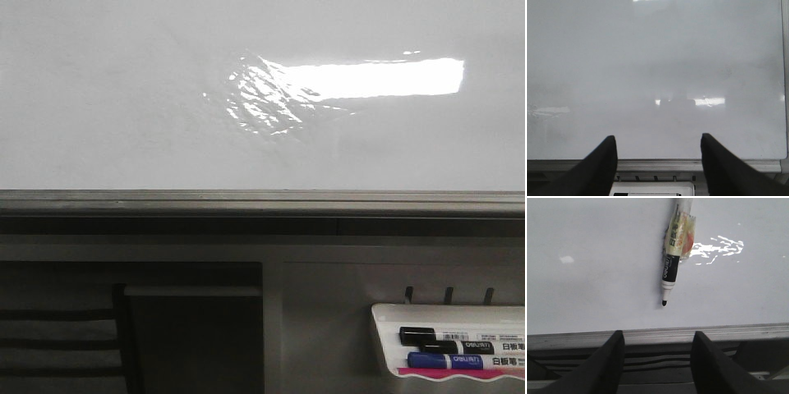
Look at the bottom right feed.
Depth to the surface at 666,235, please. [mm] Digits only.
212
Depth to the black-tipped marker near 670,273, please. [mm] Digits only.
203
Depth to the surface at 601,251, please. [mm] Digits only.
219
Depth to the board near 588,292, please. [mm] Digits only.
230
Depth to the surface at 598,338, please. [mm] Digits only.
241
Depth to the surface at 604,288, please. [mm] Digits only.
229
